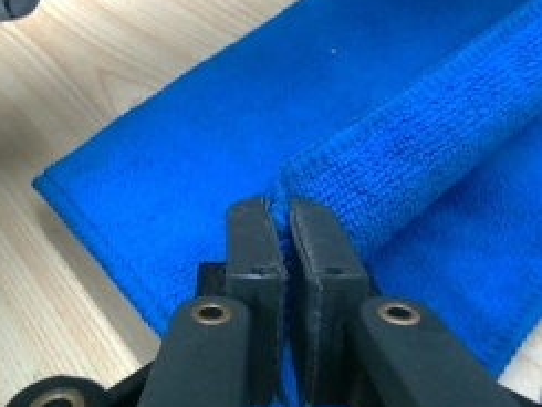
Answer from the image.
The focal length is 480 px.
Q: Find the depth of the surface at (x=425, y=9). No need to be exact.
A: 216 mm.
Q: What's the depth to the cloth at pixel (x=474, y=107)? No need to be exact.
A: 144 mm.
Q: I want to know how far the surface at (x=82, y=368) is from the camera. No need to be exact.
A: 144 mm.
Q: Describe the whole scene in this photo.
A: A bright blue, fuzzy cloth lies on a light wood-grain surface, with part of it folded or raised. At the bottom, the two black fingers of a gripper are at the fold and appear to be pinching it. A small bit of a dark object shows in the top left corner.
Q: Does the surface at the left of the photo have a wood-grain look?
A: Yes, it does.
